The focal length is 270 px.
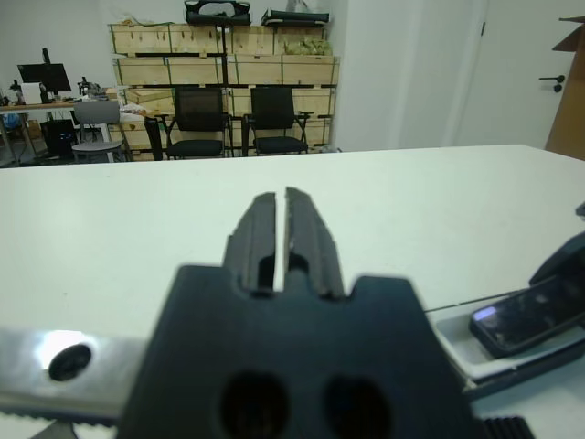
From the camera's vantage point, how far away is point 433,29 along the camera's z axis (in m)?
2.355

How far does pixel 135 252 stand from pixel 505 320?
306 millimetres

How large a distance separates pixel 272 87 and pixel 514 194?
7.622 feet

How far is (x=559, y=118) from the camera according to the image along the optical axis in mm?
1809

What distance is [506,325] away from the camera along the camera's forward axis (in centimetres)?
15.9

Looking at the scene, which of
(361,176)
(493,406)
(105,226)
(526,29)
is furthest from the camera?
(526,29)

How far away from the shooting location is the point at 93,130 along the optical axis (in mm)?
2603

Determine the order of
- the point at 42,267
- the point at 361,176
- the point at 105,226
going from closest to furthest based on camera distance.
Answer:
1. the point at 42,267
2. the point at 105,226
3. the point at 361,176

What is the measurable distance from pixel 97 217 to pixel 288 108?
7.866 ft

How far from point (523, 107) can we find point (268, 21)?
89.35 inches

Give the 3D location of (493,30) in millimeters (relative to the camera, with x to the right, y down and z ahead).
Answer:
(1900, -1668, 2294)

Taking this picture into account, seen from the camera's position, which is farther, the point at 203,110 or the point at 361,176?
the point at 203,110

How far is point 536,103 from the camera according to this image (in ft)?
6.653

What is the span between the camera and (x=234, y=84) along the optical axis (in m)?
2.511

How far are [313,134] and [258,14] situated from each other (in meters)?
1.265

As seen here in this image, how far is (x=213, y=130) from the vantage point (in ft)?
8.005

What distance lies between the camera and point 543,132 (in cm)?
199.9

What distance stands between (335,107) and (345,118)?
0.556 feet

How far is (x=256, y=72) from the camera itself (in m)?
2.485

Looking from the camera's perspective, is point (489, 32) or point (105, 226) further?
point (489, 32)

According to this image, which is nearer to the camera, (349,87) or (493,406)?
(493,406)

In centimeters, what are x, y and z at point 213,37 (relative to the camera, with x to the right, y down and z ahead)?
(-58.2, -169.6, 248.3)

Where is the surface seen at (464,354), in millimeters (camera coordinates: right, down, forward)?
(116, 82, 164)
